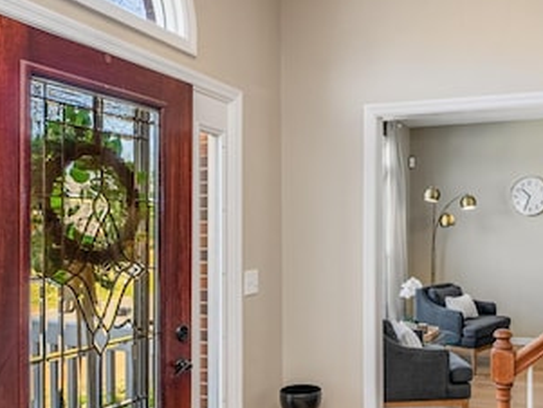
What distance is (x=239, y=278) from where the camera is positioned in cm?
298

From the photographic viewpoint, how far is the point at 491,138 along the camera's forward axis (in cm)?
701

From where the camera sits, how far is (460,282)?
7.20m

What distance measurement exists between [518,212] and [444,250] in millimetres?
1048

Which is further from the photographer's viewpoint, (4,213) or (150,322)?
(150,322)

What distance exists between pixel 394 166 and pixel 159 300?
488 centimetres

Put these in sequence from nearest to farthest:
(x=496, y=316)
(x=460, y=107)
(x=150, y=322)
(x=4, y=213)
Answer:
(x=4, y=213) < (x=150, y=322) < (x=460, y=107) < (x=496, y=316)

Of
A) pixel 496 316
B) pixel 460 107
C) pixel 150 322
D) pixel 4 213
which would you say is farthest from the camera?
pixel 496 316

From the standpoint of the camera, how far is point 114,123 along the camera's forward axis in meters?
2.31

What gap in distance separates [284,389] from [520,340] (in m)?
4.69

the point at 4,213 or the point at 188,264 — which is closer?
the point at 4,213

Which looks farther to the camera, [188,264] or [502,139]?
[502,139]

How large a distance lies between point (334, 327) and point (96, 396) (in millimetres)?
1445

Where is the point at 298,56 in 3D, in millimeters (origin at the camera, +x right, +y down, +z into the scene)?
(166, -829, 3416)

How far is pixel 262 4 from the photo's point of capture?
3287 mm

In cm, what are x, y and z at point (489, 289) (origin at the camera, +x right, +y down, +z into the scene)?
(269, 106, 698)

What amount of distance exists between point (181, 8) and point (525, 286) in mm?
5617

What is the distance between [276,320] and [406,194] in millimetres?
4403

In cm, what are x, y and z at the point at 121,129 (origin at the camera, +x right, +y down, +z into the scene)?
(-54, -27, 234)

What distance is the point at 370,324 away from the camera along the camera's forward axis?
3196mm

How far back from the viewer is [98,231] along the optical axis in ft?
7.34

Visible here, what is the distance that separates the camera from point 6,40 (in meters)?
1.93

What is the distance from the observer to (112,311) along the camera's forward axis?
7.50ft
